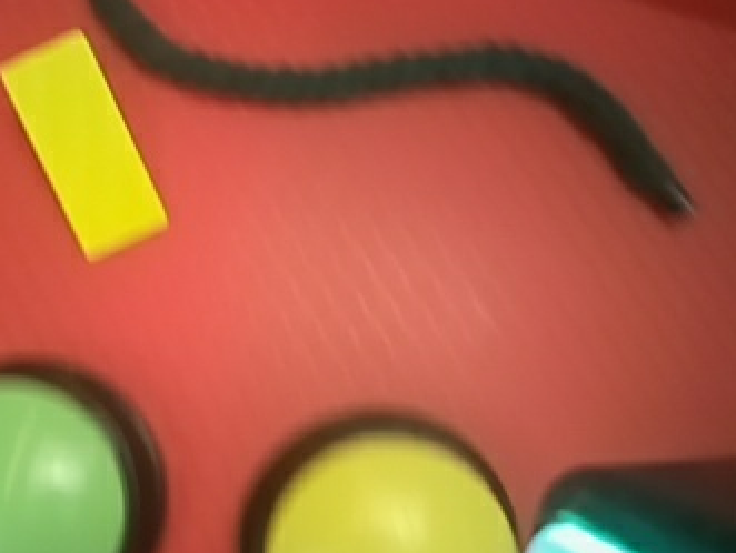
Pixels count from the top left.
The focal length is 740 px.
From the viewpoint of this photo, the point at (163,263) is 0.236 m away.
From where the picture was taken, the point at (227,158) is about 0.247 m away.
Along the camera's viewing axis, the point at (619,18) is 0.282 m out.
Along the camera's viewing axis, the point at (225,121) is 0.249 m out.
Seen from the camera, the point at (252,192) lies at a depth of 0.246 m.
In camera coordinates, the point at (579,112) has a depth of 0.267 m.
The z-distance from the camera to the point at (668,371) is 0.258 m.
